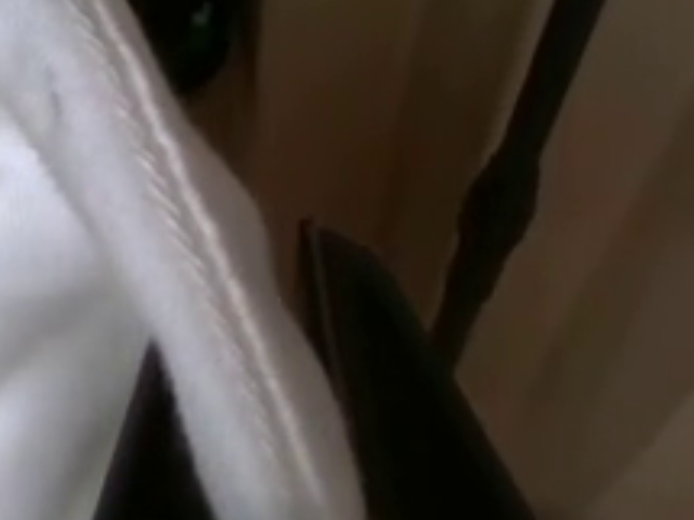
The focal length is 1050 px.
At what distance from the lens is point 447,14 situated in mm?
800

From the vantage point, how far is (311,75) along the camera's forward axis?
871 millimetres

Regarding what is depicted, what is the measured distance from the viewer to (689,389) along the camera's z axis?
95.7cm

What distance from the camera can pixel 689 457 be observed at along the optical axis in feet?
3.39

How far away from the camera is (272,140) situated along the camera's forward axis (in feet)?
3.02

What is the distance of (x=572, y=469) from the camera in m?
1.13

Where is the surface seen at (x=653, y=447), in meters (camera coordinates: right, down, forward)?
(0.290, 0.182, 1.040)

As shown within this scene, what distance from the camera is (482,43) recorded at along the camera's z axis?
79.7cm

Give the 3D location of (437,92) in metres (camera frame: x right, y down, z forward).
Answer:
(0.070, -0.134, 0.867)

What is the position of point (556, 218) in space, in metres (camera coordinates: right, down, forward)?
(0.171, -0.033, 0.904)

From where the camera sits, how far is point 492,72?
2.636ft

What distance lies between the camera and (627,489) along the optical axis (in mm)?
1112
